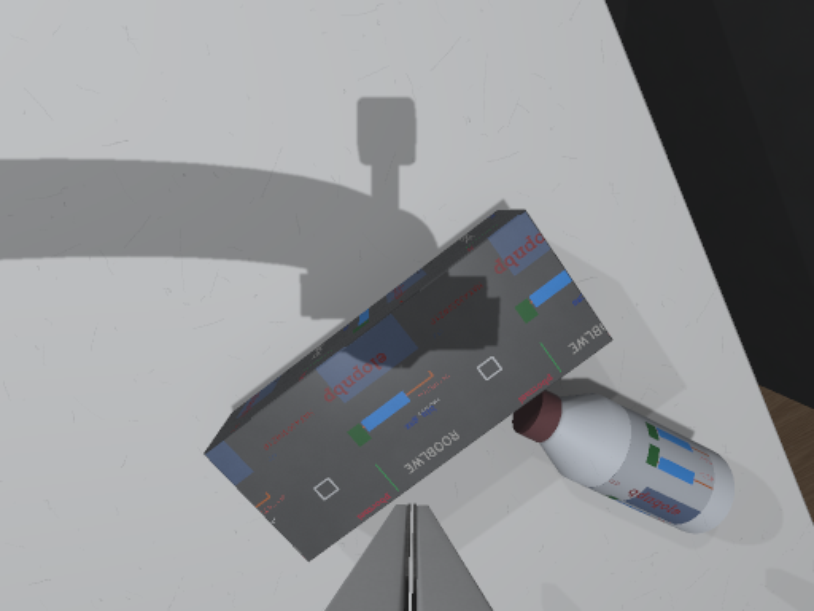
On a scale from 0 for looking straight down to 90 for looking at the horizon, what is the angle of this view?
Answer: 12°.
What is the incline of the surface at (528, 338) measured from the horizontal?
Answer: 0°.
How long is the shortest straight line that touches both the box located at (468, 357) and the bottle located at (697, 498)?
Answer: 1cm.
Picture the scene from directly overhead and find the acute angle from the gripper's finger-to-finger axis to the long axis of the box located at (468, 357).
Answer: 38°.
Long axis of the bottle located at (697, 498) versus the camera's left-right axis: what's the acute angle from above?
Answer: 27°.
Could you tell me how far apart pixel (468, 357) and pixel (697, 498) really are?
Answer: 16cm.
